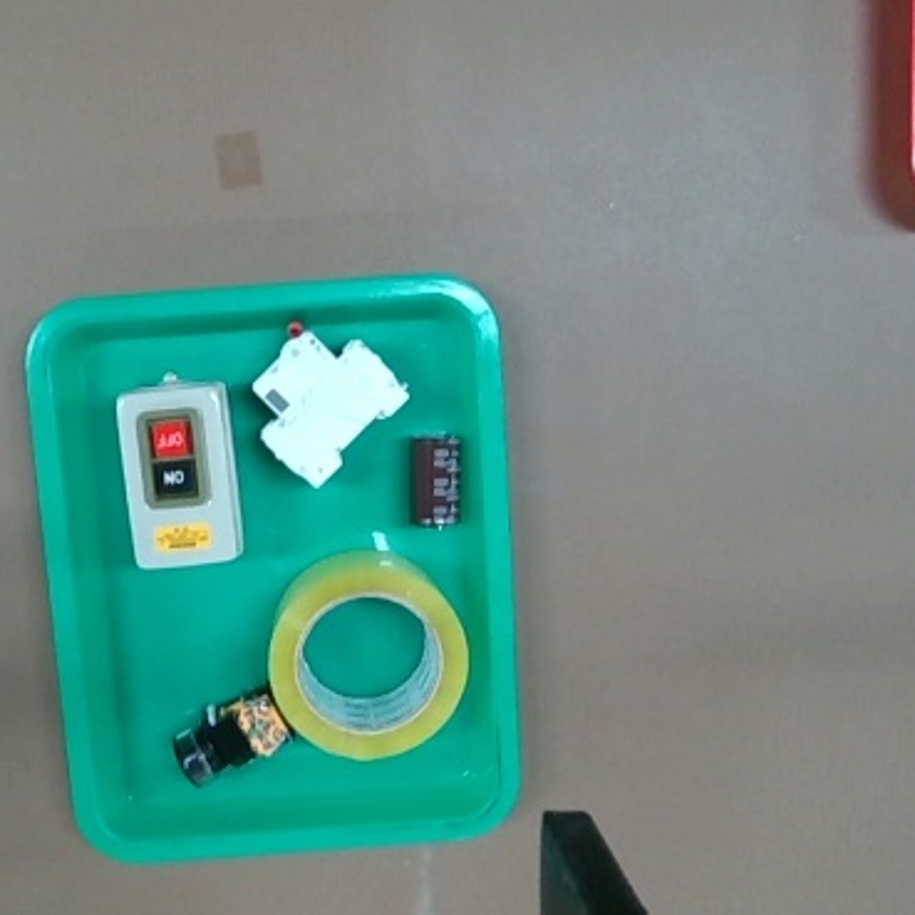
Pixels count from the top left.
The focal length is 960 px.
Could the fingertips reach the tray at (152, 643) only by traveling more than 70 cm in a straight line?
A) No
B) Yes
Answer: A
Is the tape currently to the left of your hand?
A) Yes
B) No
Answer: B
